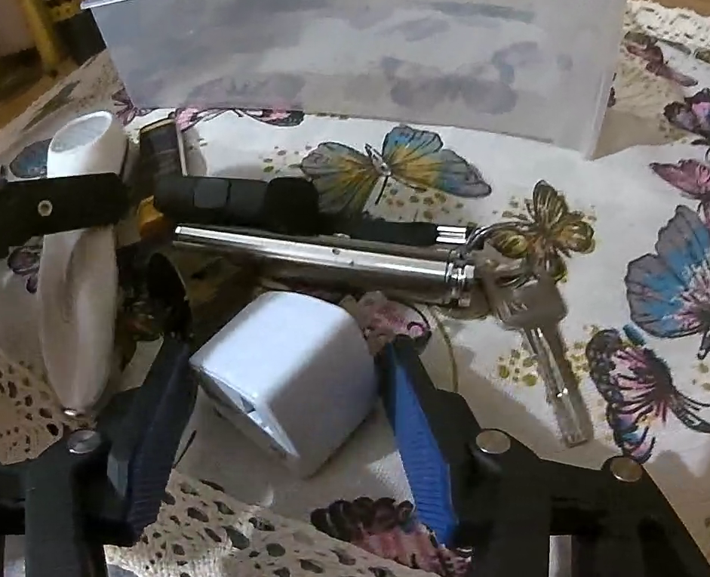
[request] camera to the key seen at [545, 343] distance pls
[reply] around 13.1 centimetres
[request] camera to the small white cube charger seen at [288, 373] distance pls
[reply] around 9.2 centimetres
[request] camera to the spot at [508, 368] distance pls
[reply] around 12.7 centimetres
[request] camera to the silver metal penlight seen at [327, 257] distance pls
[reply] around 14.2 centimetres
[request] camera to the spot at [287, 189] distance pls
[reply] around 15.3 centimetres
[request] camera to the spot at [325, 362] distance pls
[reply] around 9.7 centimetres
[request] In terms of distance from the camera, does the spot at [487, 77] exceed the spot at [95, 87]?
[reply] no
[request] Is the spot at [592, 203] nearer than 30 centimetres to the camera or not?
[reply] yes
